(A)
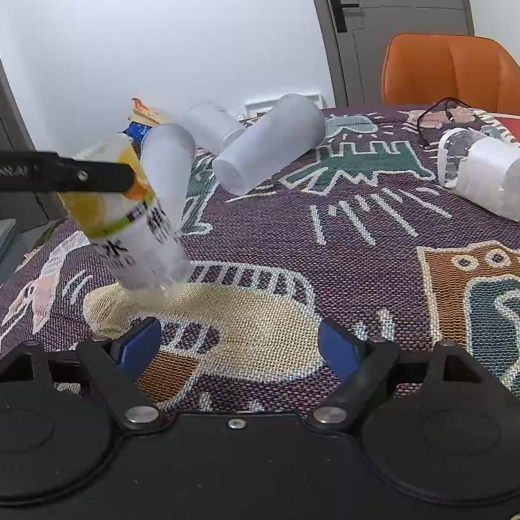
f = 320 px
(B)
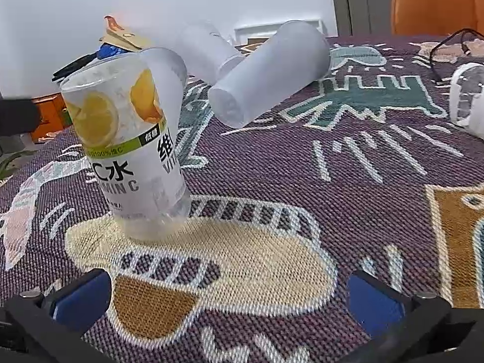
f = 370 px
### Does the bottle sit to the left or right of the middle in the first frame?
Left.

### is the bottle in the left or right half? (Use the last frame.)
Left.

